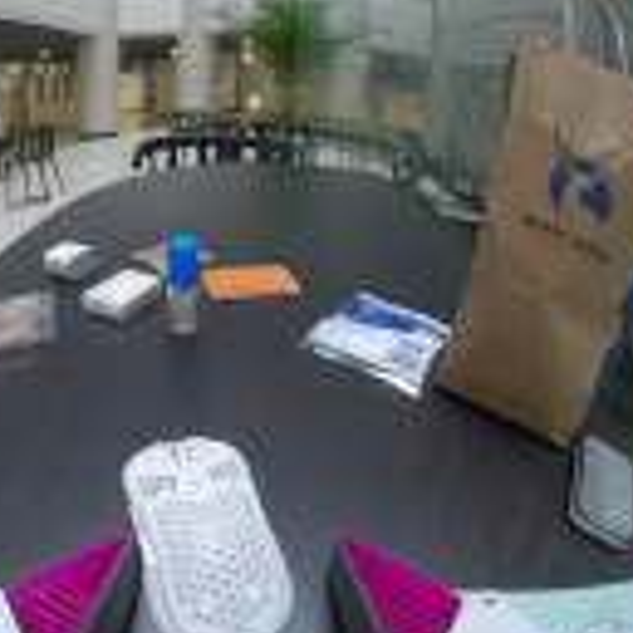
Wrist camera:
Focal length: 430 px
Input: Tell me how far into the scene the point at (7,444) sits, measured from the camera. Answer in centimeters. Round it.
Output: 21
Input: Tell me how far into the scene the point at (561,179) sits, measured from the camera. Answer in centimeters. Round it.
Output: 23
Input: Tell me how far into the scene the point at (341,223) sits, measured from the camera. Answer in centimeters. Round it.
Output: 72
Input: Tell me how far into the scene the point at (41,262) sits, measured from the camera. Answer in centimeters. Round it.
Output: 46
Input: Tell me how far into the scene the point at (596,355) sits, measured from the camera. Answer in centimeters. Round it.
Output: 26
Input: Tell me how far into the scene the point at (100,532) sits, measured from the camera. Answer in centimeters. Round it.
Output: 18
